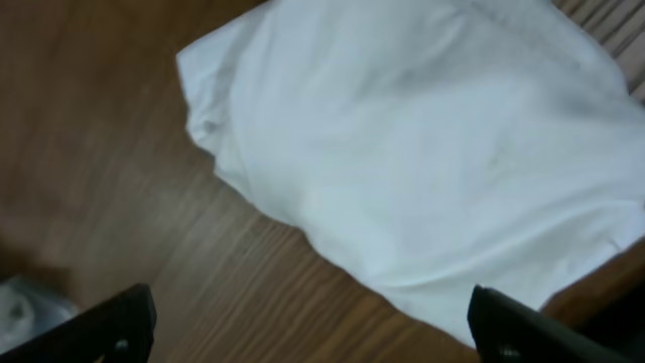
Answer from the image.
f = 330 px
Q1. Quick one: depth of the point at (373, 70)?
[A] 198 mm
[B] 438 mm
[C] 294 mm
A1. A

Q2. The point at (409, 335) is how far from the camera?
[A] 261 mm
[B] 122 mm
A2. A

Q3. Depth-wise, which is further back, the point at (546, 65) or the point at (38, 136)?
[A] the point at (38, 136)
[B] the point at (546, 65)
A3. A

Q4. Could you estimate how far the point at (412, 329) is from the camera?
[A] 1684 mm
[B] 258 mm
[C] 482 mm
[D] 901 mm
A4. B

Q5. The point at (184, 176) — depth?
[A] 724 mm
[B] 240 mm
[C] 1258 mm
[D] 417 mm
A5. B

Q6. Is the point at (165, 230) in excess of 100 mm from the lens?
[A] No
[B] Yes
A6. B

